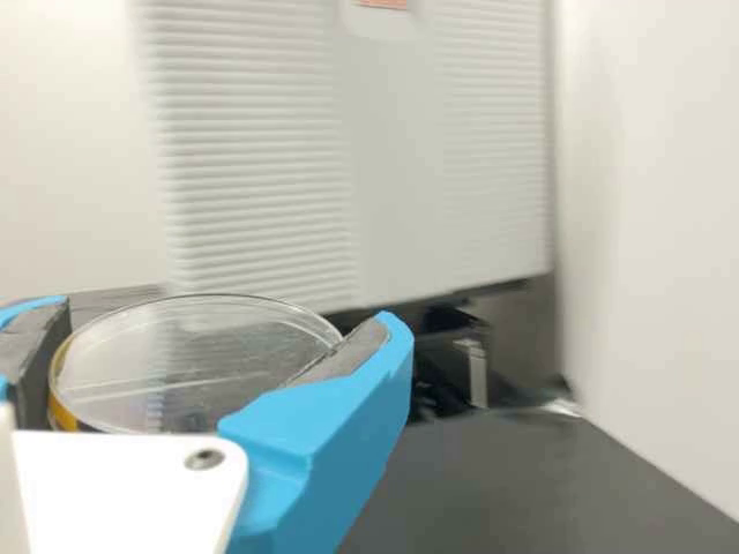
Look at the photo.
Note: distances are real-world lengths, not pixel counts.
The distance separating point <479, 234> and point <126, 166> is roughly 61.7 centimetres.
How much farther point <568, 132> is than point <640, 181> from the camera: 5.7 centimetres.
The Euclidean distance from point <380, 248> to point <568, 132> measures 18.3 centimetres.
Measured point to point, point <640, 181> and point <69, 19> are 78.3 centimetres apart.
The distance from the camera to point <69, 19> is 74.3 centimetres.
